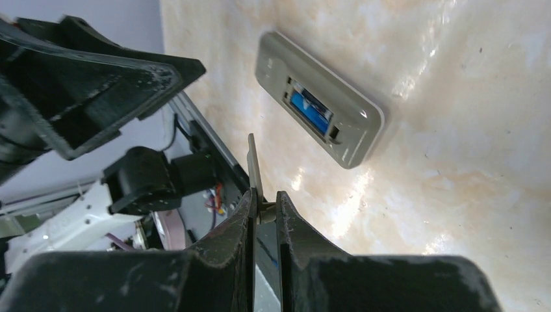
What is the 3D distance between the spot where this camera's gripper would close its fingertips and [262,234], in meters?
0.047

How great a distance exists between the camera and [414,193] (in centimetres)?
17.3

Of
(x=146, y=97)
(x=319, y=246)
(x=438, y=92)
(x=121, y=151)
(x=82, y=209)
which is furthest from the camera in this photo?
(x=121, y=151)

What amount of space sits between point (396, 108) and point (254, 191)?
99 millimetres

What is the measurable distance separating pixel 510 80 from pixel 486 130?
0.024 metres

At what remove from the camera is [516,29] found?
0.114 meters

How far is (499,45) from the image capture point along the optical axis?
11.9 centimetres

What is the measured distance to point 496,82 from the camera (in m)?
0.124

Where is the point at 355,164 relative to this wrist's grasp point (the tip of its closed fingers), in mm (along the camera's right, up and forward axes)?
(58, 16, 40)

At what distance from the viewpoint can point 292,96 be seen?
8.55 inches

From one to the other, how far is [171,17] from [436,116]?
45.8 cm

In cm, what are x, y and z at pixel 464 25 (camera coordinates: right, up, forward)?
(8.7, 6.1, 12.8)

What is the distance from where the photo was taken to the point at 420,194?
17.0cm

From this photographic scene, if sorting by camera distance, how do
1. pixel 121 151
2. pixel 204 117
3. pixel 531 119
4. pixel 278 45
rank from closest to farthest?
pixel 531 119
pixel 278 45
pixel 204 117
pixel 121 151

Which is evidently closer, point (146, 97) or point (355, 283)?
point (355, 283)

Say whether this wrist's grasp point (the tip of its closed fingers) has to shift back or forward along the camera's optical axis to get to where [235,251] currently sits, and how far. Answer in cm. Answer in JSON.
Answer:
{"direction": "back", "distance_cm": 7.7}

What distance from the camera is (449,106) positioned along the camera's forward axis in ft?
0.469

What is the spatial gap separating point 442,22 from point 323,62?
8.6 cm

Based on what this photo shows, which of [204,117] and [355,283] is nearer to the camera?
[355,283]

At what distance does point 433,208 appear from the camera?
16.6 cm

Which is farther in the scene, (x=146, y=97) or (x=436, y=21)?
(x=146, y=97)

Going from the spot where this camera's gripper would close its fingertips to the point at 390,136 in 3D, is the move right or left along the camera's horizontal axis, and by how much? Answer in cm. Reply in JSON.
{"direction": "right", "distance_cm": 7.6}

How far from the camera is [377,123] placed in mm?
169

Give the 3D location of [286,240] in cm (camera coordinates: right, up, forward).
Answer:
(0.3, -2.5, 8.3)

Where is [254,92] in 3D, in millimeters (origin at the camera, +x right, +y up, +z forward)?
(-23, 71, 305)

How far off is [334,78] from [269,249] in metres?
0.122

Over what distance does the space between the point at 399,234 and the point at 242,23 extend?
0.798 ft
